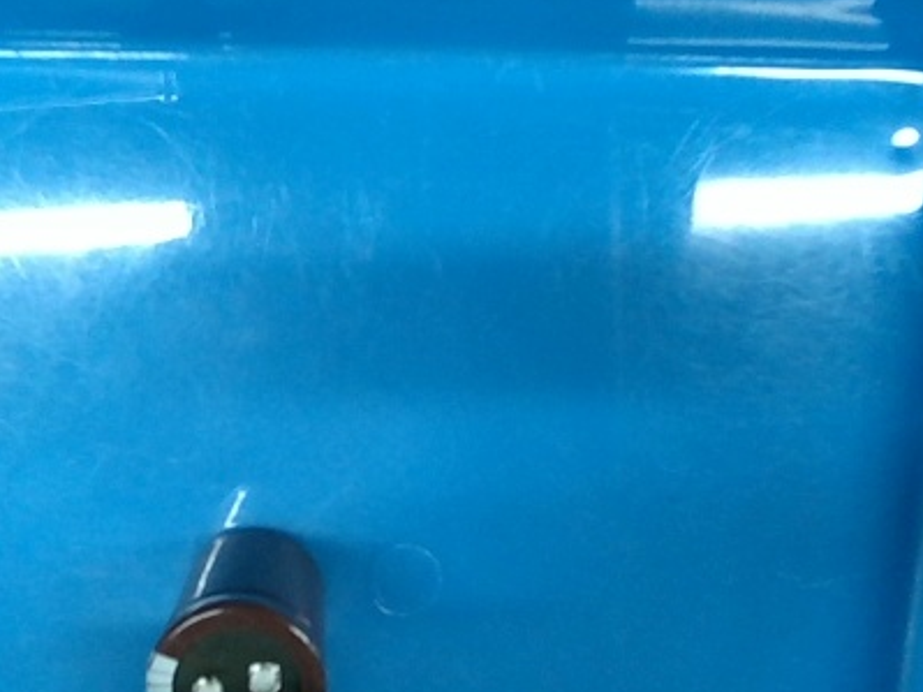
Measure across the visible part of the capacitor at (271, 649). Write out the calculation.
Real size ≈ 2.6 cm
Opposite edges: (182, 606), (327, 677)
Apparent size = √((327 − 182)² + (677 − 606)²) = 161 px
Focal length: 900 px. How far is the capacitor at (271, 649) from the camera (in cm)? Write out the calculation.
Depth = focal length × real size ÷ apparent size = 900 × 2.6 ÷ 161 = 14.5 cm
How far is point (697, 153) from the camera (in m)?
0.180
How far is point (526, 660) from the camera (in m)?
0.198
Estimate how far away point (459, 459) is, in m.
0.190
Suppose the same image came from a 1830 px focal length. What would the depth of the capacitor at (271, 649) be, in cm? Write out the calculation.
Depth = focal length × real size ÷ apparent size = 1830 × 2.6 ÷ 161 = 29.6 cm
